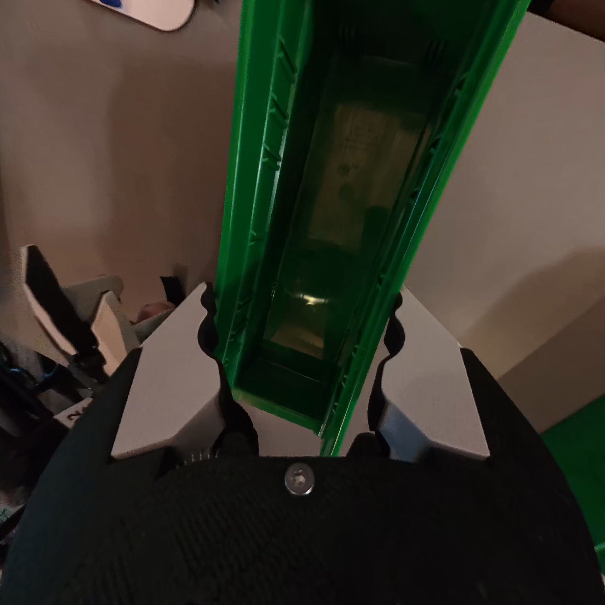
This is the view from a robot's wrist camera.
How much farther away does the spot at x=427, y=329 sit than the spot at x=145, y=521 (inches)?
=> Approximately 2.0 in.
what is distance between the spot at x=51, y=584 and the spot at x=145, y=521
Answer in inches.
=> Approximately 0.6 in.
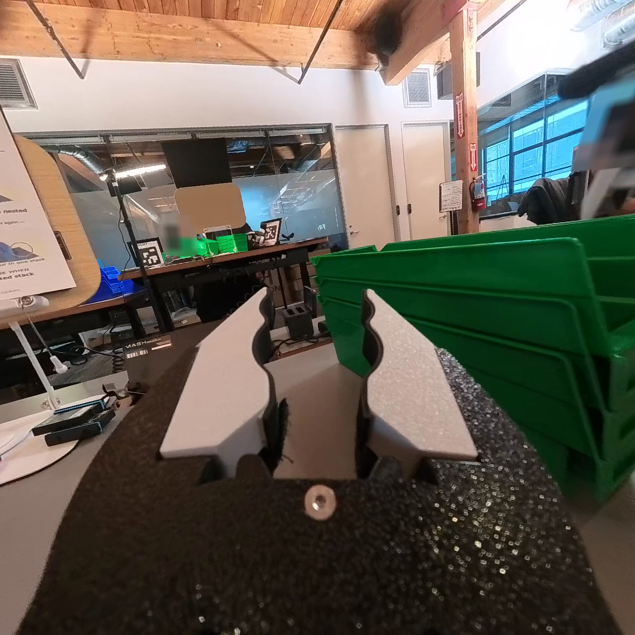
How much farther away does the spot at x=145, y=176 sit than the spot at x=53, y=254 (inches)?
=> Approximately 39.3 in.
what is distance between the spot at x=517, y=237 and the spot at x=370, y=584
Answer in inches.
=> Approximately 10.7 in.
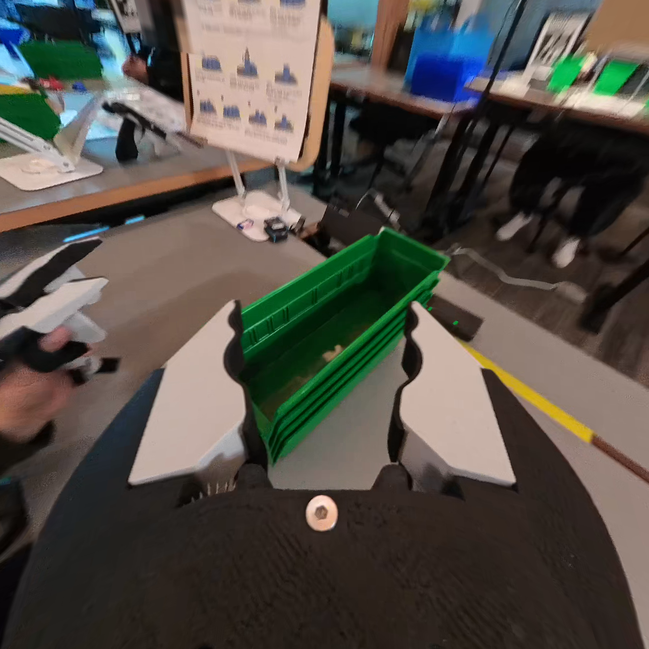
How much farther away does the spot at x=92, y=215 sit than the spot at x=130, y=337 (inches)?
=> Approximately 7.3 in.
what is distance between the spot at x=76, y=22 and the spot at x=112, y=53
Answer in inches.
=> Approximately 179.8 in.
